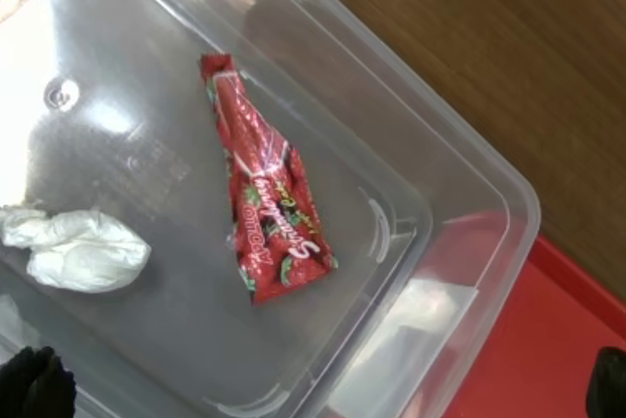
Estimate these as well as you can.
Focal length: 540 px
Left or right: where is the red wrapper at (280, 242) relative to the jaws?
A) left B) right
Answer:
A)
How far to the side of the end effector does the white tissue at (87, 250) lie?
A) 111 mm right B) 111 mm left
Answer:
B)
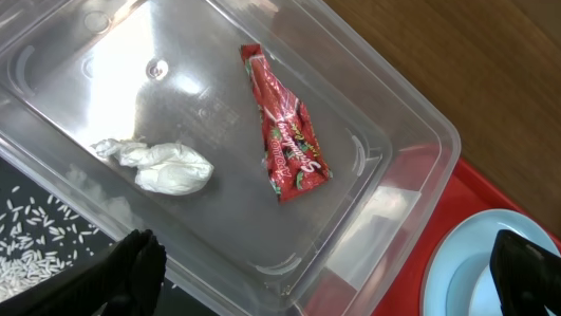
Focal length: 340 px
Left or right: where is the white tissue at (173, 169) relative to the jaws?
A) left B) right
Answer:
A)
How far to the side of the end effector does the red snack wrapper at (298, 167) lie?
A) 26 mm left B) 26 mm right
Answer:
A)
